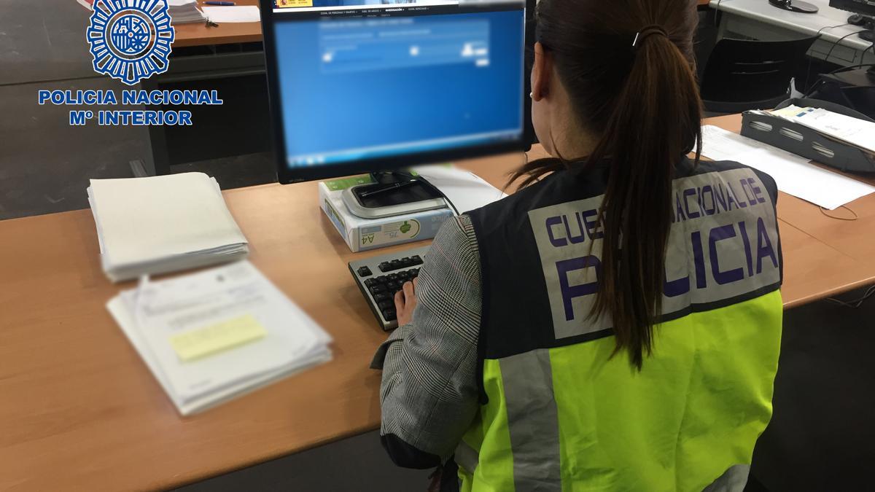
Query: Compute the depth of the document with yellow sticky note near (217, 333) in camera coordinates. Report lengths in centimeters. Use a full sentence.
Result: The document with yellow sticky note near (217, 333) sits 131 cm from the camera.
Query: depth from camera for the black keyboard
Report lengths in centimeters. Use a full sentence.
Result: The z-distance from the camera to the black keyboard is 149 cm.
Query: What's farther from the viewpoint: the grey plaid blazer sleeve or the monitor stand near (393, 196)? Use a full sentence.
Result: Ranking the grey plaid blazer sleeve and the monitor stand near (393, 196) by depth, the farther comes out as the monitor stand.
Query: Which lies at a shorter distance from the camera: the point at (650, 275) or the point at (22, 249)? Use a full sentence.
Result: Between the point at (22, 249) and the point at (650, 275), the nearer to the camera turns out to be the point at (650, 275).
